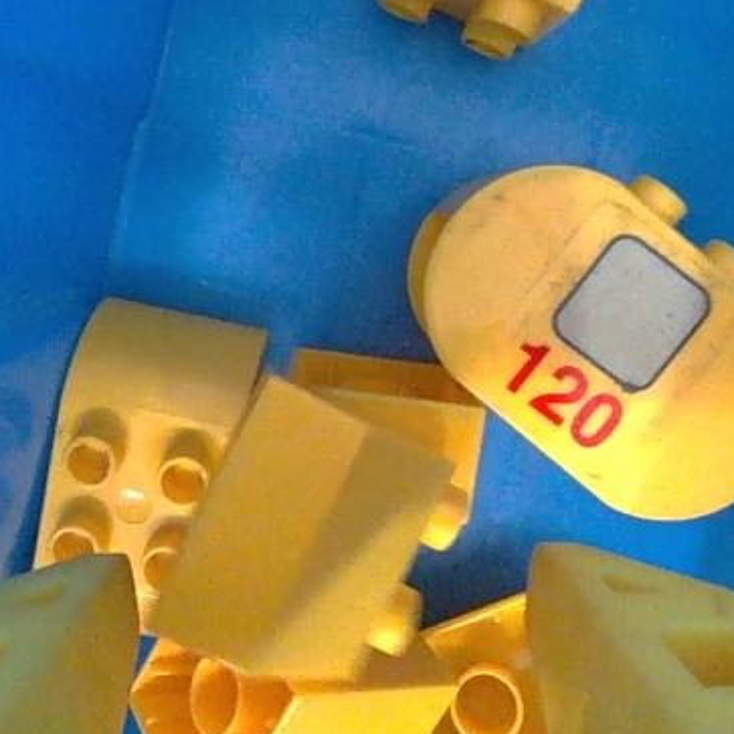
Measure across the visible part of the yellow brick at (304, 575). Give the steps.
True size ≈ 3.4 cm
Edge pixels: (257, 673), (376, 428)
Apparent size = √((376 − 257)² + (673 − 428)²) = 272 px
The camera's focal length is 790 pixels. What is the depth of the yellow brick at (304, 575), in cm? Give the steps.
Distance = focal length × true size / apparent size = 790 × 3.4 / 272 = 9.9 cm
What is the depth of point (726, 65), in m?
0.143
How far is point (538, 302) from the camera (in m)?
0.116
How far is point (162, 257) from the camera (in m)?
0.150
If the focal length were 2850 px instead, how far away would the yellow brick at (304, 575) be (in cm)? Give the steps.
Distance = focal length × true size / apparent size = 2850 × 3.4 / 272 = 35.6 cm
